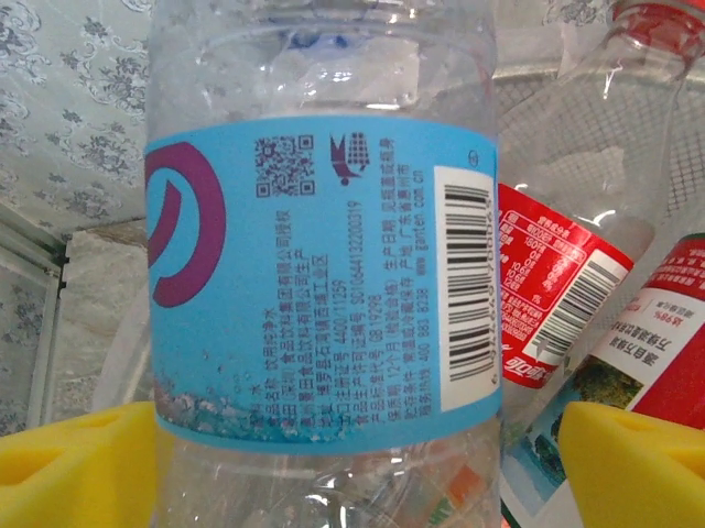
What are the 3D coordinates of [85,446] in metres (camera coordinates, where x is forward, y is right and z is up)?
(0.070, -0.044, -0.030)

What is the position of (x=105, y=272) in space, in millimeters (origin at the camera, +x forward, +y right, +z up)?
(444, -261, -8)

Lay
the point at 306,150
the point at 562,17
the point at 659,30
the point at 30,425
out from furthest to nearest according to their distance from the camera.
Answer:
the point at 30,425 > the point at 562,17 > the point at 659,30 > the point at 306,150

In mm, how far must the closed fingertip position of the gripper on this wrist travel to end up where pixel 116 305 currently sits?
412

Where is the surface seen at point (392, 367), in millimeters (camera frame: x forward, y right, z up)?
(67, 5, -16)

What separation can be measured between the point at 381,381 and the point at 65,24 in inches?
13.01

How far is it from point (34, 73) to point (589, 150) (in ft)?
1.162

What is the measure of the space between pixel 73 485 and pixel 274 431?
0.032m

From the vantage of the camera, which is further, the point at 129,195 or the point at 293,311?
the point at 129,195

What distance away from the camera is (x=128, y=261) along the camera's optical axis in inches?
17.61

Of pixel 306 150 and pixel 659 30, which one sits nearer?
pixel 306 150

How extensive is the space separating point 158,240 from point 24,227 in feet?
1.553

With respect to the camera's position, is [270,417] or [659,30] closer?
[270,417]

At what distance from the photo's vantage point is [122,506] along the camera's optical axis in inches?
3.05

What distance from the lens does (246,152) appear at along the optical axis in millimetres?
63

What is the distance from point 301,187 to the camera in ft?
0.203

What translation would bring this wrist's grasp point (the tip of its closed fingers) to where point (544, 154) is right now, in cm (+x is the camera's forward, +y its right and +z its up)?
(5.9, 6.5, 7.4)

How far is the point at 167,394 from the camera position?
2.80 inches

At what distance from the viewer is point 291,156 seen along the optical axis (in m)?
0.062

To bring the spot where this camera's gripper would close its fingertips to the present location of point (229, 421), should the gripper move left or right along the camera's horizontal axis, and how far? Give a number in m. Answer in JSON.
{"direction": "left", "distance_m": 0.021}

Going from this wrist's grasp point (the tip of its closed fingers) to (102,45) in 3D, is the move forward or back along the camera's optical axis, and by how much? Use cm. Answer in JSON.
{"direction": "forward", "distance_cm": 19.7}

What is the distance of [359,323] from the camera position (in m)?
0.065

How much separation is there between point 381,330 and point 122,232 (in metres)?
0.473

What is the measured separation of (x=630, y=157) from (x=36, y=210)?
499mm

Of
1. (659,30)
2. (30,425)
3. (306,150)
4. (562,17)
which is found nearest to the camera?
(306,150)

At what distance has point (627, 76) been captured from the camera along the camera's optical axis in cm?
13.5

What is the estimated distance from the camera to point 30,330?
0.435 metres
